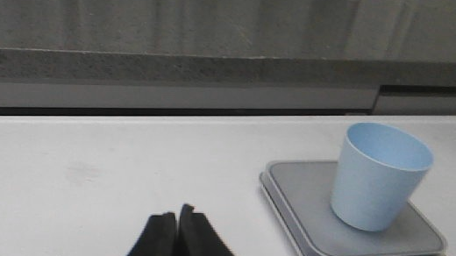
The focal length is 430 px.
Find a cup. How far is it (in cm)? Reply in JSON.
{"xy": [371, 162], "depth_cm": 36.8}
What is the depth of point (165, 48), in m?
0.593
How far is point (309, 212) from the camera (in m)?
0.428
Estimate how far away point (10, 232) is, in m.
0.413
